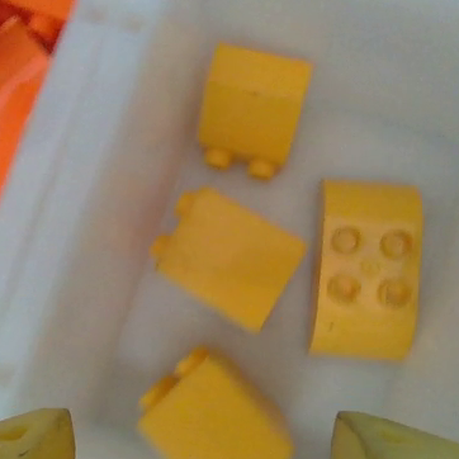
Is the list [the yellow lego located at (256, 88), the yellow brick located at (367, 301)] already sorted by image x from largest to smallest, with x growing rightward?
no
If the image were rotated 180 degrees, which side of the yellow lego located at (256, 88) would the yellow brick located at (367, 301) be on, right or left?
left
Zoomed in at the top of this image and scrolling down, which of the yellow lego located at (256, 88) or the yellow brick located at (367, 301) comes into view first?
the yellow lego
